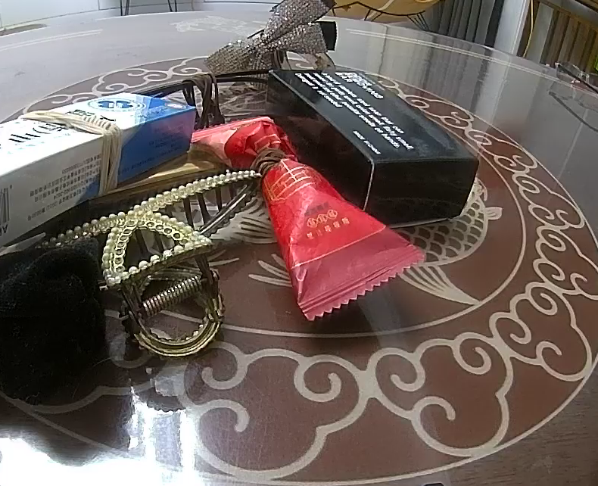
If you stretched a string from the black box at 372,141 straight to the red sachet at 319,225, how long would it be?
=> Just about 62 millimeters.
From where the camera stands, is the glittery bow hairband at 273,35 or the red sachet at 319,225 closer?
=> That would be the red sachet.
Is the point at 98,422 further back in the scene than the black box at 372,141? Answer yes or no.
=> No.
